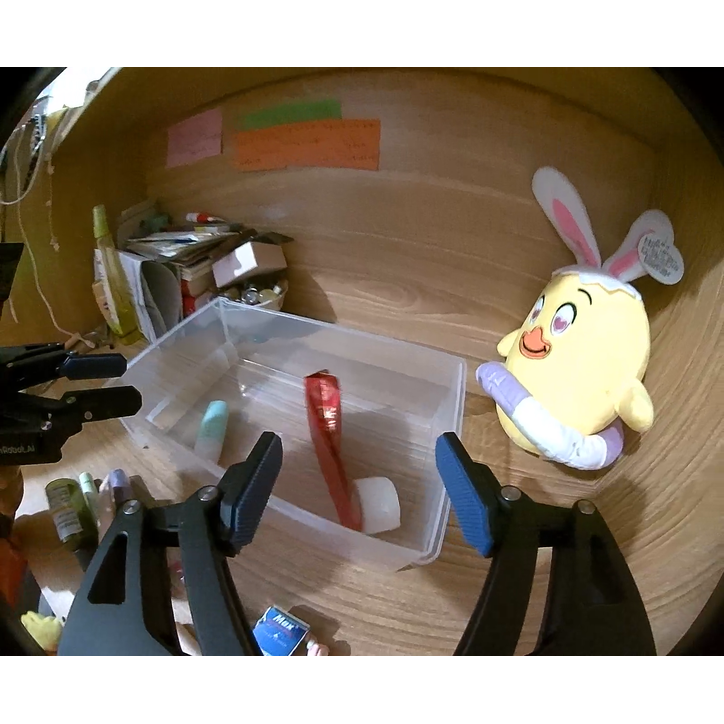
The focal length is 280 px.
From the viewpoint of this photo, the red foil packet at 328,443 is 17.5 cm away.
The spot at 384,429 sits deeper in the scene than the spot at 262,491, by 17.3 cm.
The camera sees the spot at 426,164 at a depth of 23.2 cm.
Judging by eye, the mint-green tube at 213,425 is 21.7 cm from the camera.
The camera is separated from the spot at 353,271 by 33.9 cm.
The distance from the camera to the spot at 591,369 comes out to 15.0 cm.
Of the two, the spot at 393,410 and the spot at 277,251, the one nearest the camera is the spot at 393,410.
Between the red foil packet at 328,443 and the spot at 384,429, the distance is 9.2 cm.
